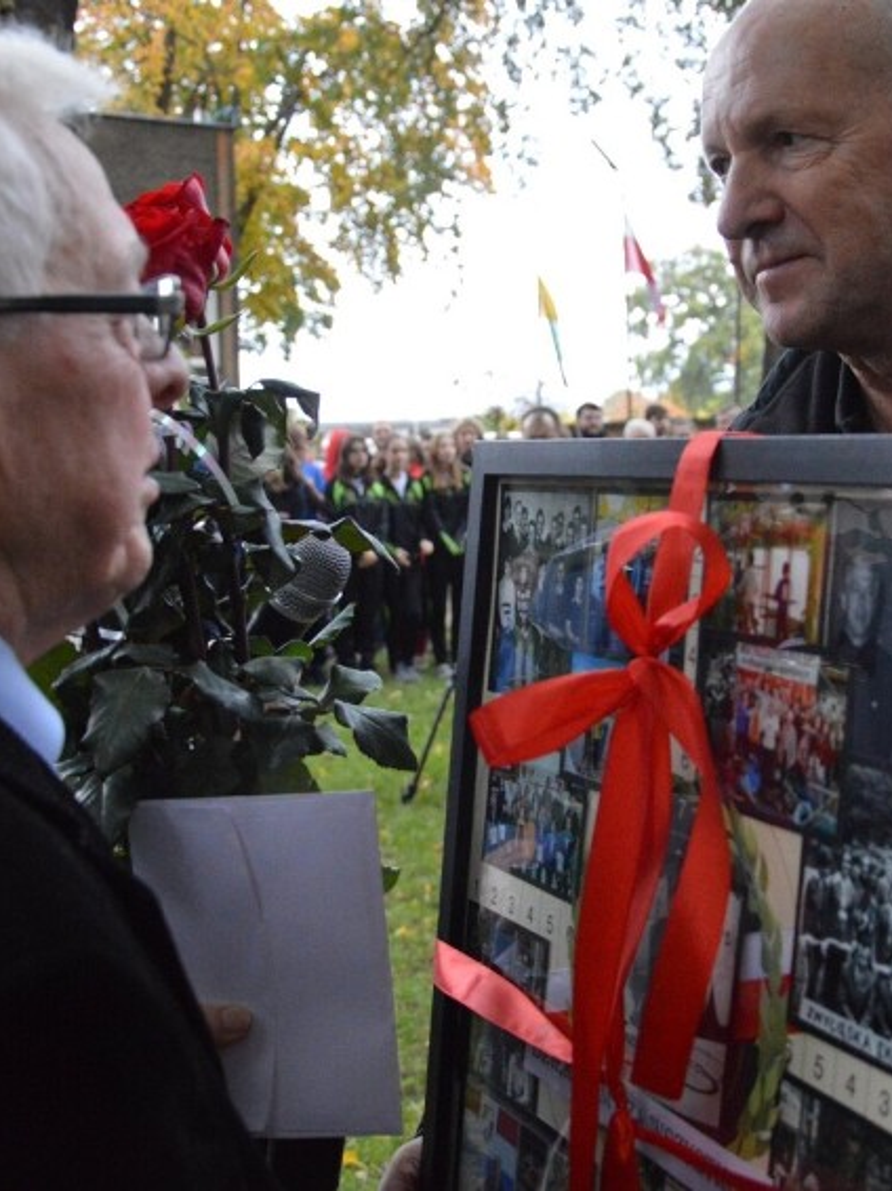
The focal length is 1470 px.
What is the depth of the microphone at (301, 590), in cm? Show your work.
Edge pixels: (335, 539), (275, 647)
Physical span across the line of sight ~ 17.0 cm
Apparent span = sqrt((335 - 275)**2 + (647 - 539)**2) = 124 px
Distance from the camera = focal length * physical span / apparent span = 1470 * 17.0 / 124 = 201.5 cm
